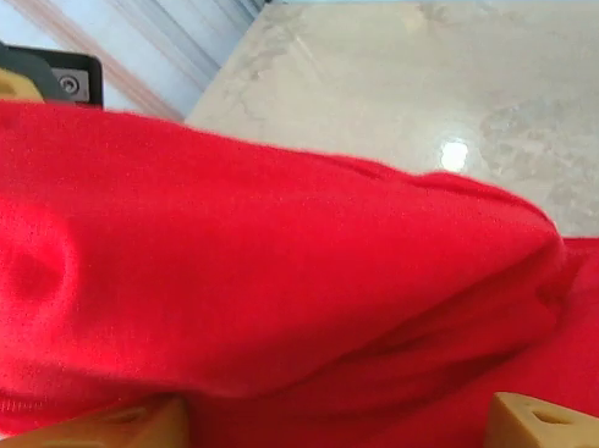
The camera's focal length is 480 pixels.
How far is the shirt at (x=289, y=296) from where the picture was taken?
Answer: 7 cm
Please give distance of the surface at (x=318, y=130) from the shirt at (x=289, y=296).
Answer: 49 cm
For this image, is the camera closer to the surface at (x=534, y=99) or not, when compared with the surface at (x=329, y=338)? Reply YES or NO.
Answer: NO
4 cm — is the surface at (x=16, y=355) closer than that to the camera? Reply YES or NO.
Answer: NO
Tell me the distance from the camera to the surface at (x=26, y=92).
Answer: 11 cm
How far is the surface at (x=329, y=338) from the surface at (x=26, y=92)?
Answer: 9 cm
